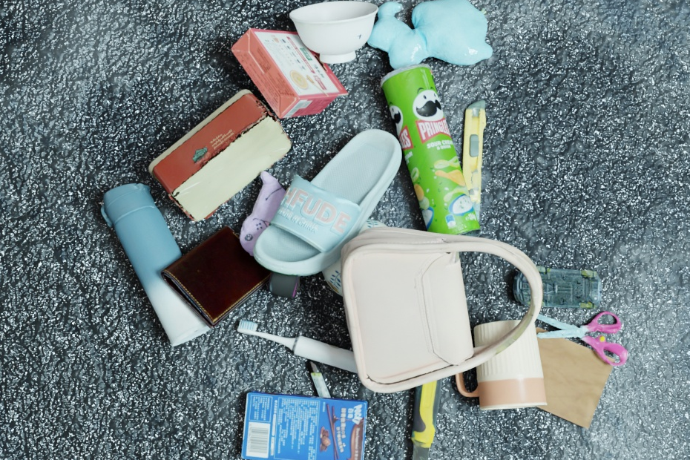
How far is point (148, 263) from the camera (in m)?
0.85
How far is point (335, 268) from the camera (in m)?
0.86
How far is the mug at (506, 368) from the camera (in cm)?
87.8
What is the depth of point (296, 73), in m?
0.89
